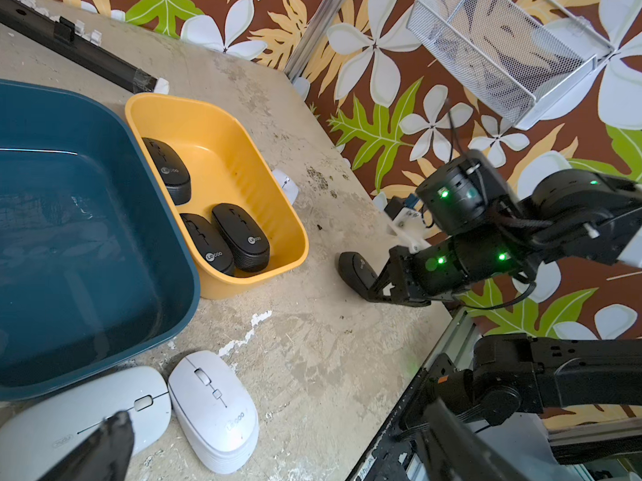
tcp to the blue tray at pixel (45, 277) along the approach axis, how far
Report lengths in cm.

15.5 centimetres in the pointing direction.

What left-right and up-down translation of the end effector aligns it with the white mouse at pixel (45, 432), leaving depth alone? Report lengths in cm.

That's 15.0 centimetres to the left and 8.8 centimetres down.

How far are you from the yellow box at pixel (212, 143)? Measure from the fingertips. Report lengths in cm.

About 42.3 centimetres straight-line.

